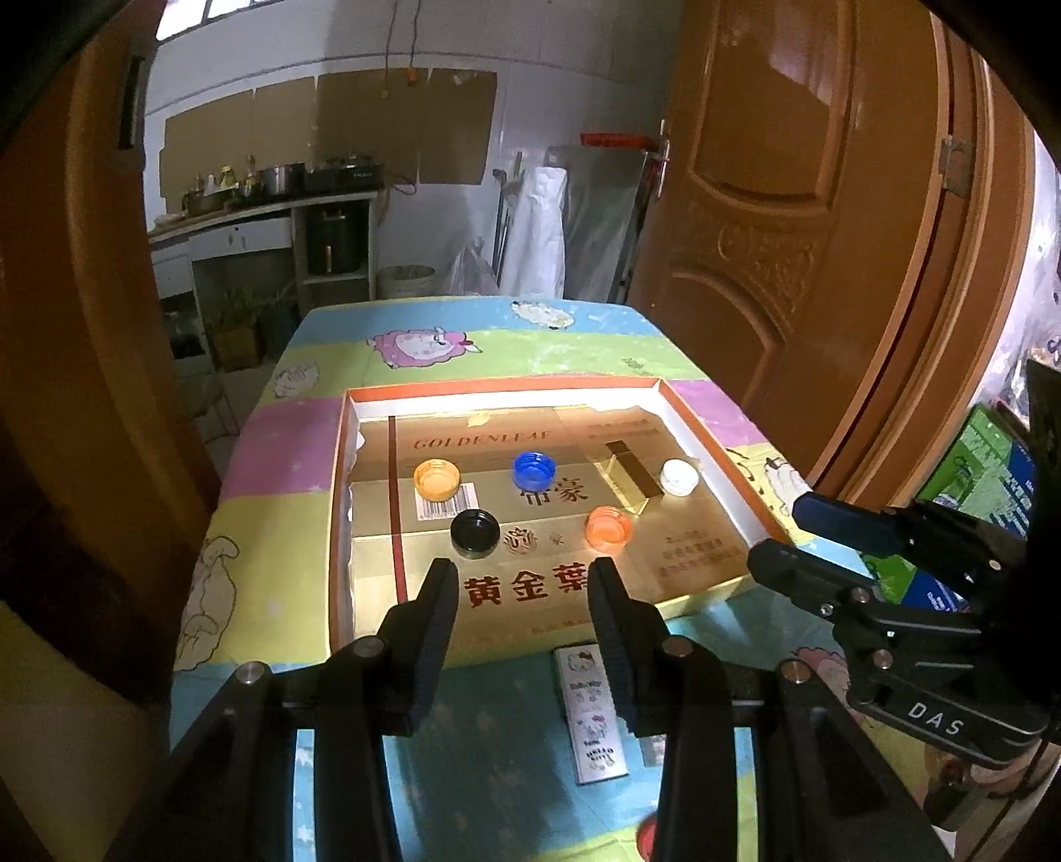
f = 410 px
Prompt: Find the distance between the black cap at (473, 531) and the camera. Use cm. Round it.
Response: The black cap at (473, 531) sits about 24 centimeters away.

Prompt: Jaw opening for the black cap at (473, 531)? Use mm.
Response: About 30 millimeters across.

